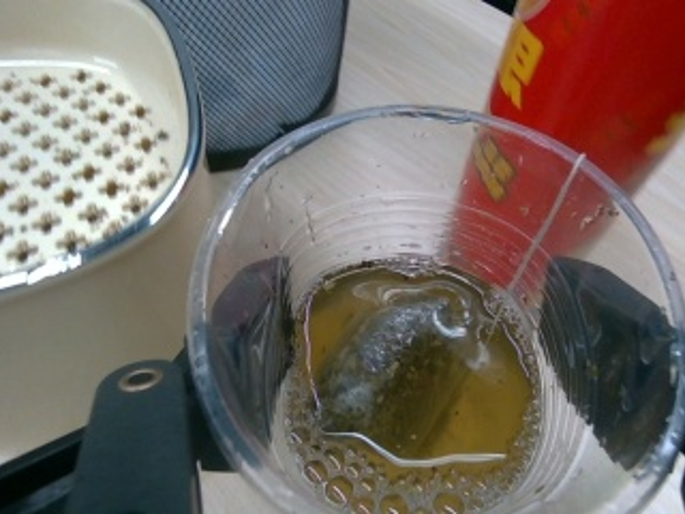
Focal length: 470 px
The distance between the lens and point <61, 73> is 19 centimetres.
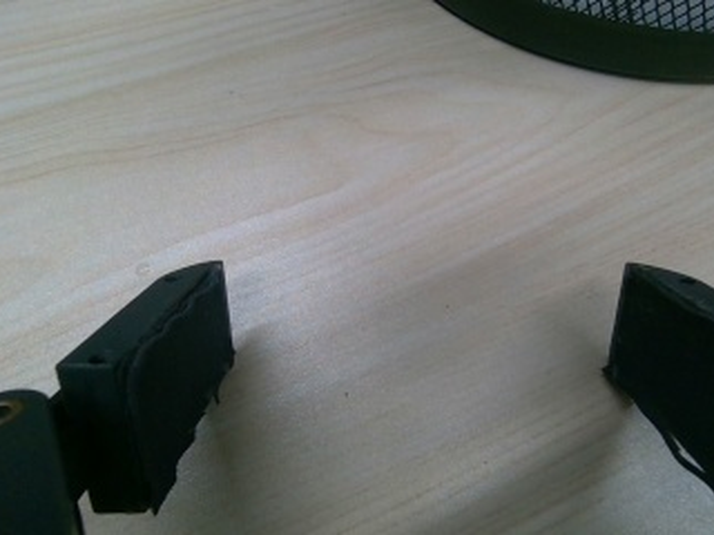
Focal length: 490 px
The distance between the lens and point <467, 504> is 7 centimetres.
